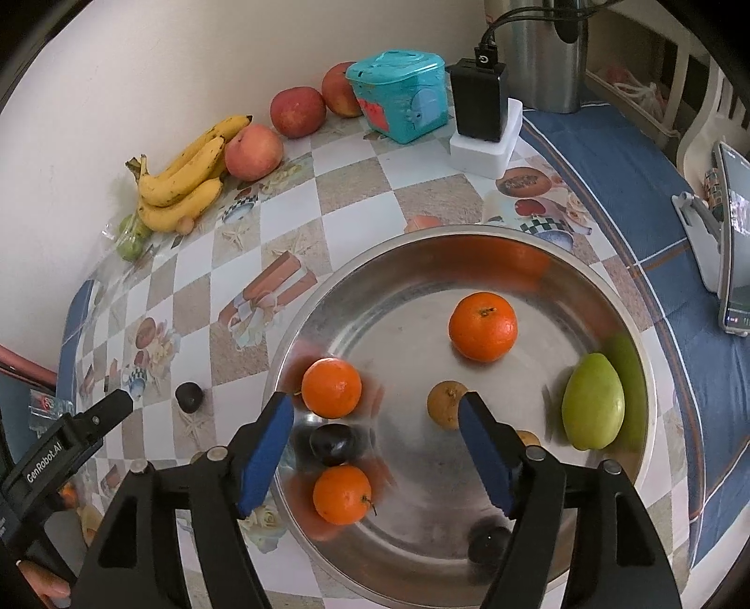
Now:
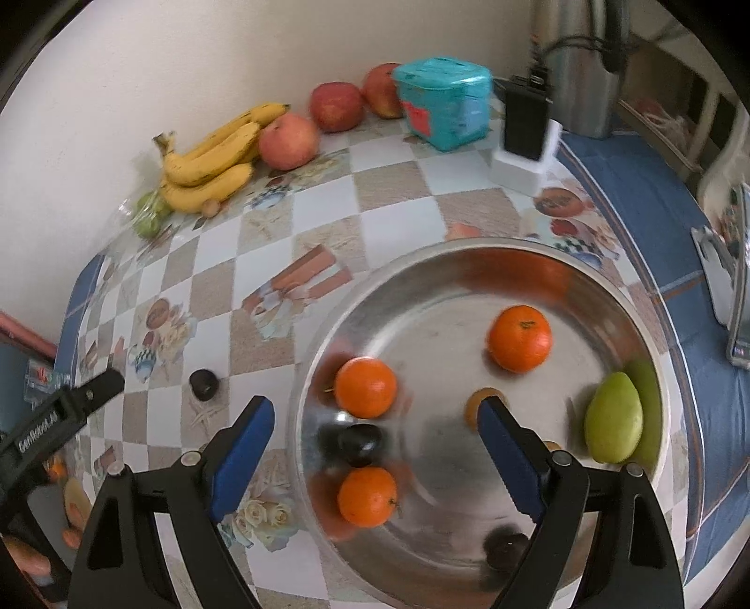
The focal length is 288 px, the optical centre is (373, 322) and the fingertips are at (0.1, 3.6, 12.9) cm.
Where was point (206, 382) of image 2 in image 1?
[191, 395]
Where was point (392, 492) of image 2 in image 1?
[365, 490]
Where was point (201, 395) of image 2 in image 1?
[187, 407]
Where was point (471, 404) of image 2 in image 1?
[433, 398]
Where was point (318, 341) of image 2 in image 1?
[284, 346]
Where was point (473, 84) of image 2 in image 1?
[424, 73]
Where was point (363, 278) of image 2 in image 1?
[325, 280]
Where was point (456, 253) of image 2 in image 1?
[411, 245]
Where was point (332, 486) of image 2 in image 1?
[308, 486]
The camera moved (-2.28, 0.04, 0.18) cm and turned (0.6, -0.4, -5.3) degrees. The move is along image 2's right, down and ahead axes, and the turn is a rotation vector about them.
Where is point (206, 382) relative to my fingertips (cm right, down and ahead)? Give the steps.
Match in image 1: (191, 395)
Lens distortion: too large to triangulate
Estimated depth ≈ 20.0 cm
Right of the camera ≈ -13.4 cm
Down from the camera ≈ 4.9 cm
Offset = (right, down, depth) - fingertips = (-13.4, 4.9, 20.0) - (0.1, 3.6, 12.9) = (-13.5, 1.3, 7.1) cm
Between the fingers? no
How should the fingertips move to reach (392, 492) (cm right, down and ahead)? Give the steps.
Match in image 1: (365, 490)
Lens distortion: too large to triangulate
Estimated depth ≈ 13.7 cm
Right of the camera ≈ 1.0 cm
Down from the camera ≈ 9.3 cm
Offset = (right, down, depth) - fingertips = (1.0, 9.3, 13.7) - (0.1, 3.6, 12.9) = (0.9, 5.7, 0.8) cm
Between the fingers? no
